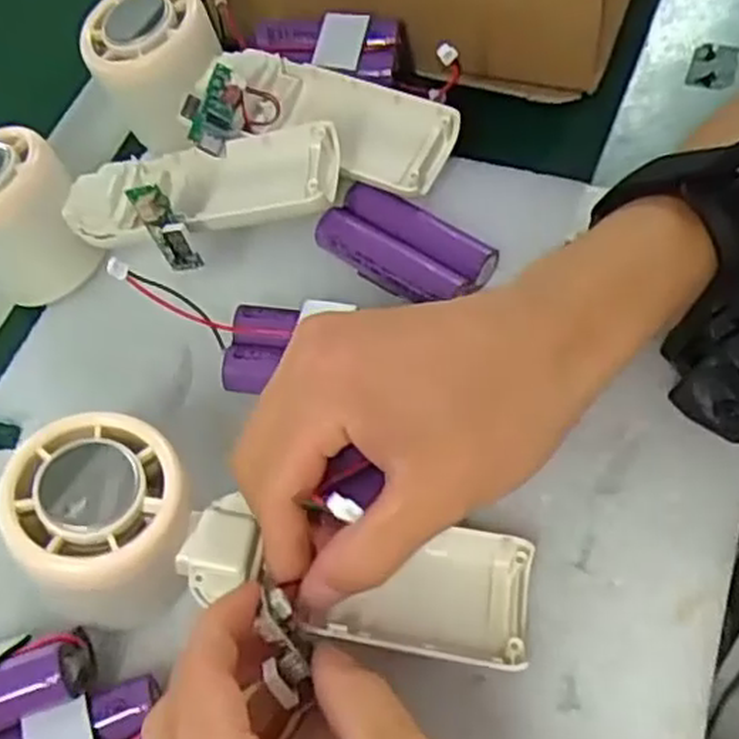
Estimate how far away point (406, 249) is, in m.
0.33
